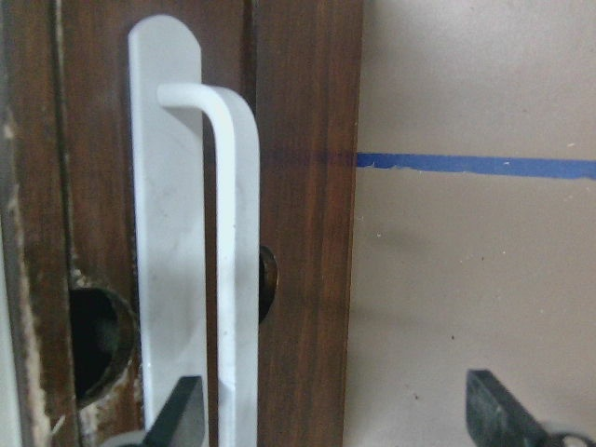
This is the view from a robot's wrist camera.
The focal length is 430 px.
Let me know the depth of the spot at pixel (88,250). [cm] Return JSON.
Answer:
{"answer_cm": 12.8}
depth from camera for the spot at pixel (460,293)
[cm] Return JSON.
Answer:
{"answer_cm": 26.0}
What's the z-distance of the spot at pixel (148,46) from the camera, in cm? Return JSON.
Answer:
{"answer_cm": 13.2}
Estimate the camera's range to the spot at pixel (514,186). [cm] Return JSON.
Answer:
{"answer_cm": 23.7}
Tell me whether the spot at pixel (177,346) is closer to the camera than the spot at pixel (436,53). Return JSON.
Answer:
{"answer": true}
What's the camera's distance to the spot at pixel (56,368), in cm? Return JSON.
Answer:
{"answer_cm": 12.4}
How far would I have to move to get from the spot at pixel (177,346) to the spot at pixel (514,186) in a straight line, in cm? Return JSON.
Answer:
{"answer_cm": 19.3}
